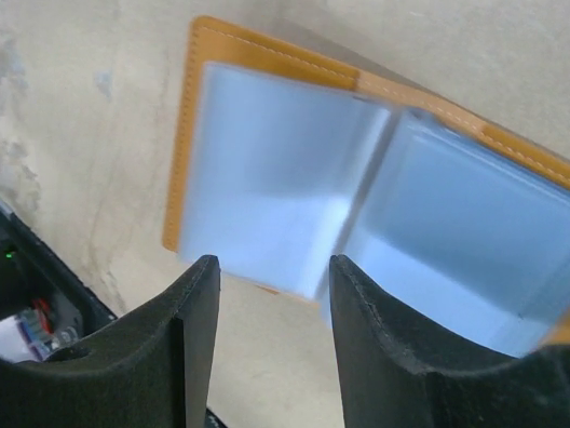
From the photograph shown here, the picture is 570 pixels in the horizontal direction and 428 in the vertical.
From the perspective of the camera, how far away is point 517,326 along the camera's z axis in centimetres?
14.5

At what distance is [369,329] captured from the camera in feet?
0.28

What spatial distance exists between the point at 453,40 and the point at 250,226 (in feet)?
0.31

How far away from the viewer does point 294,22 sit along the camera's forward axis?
170 mm

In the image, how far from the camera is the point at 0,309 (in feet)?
1.28

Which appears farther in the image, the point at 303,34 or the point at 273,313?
the point at 273,313

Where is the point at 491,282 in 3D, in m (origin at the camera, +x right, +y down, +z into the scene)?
(0.063, 0.021, 0.144)

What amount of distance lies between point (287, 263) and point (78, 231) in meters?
0.22

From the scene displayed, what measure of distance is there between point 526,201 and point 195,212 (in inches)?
4.31

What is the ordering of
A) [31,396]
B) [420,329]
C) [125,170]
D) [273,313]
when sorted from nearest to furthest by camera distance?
[31,396] → [420,329] → [273,313] → [125,170]

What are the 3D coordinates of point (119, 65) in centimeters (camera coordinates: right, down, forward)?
(-8.7, -7.8, 24.5)

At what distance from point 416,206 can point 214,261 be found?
2.59 inches

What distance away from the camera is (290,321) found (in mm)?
228

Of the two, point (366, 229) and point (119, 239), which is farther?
point (119, 239)

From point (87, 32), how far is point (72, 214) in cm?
14.2

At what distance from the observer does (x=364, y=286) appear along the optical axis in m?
0.11

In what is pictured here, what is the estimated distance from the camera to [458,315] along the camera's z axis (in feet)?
0.51

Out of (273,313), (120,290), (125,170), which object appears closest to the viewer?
(273,313)

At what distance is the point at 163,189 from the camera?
258 mm

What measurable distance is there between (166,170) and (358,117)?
0.434 ft

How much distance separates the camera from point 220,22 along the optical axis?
18.8 cm

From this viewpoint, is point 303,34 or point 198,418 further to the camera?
point 303,34

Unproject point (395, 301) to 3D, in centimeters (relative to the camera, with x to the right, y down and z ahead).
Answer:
(2.5, 1.9, 10.4)
